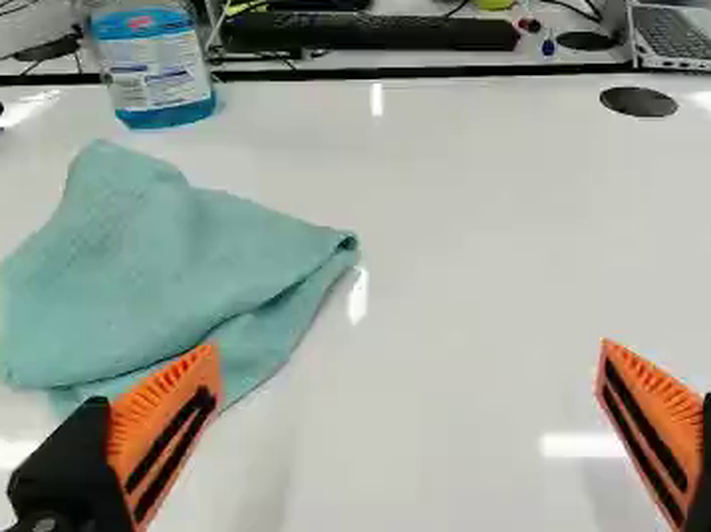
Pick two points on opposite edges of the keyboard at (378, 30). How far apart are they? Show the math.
True size ≈ 43.9 cm
Opposite edges: (221, 30), (517, 30)
Size in pixels = 517 − 221 = 296 px
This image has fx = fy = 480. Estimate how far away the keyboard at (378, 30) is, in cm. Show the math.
Distance from the camera = focal length × true size / size in pixels = 480 × 43.9 / 296 = 71.2 cm
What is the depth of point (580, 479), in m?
0.220
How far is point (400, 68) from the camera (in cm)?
66.3
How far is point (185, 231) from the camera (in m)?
0.315
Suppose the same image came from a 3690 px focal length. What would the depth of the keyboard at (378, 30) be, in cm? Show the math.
Distance from the camera = focal length × true size / size in pixels = 3690 × 43.9 / 296 = 547.3 cm
